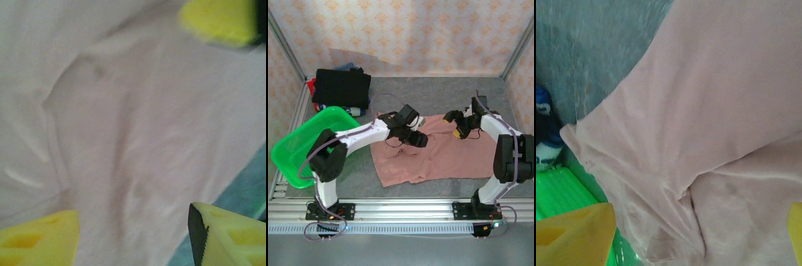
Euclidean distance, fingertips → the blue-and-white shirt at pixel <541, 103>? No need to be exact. 0.43 meters
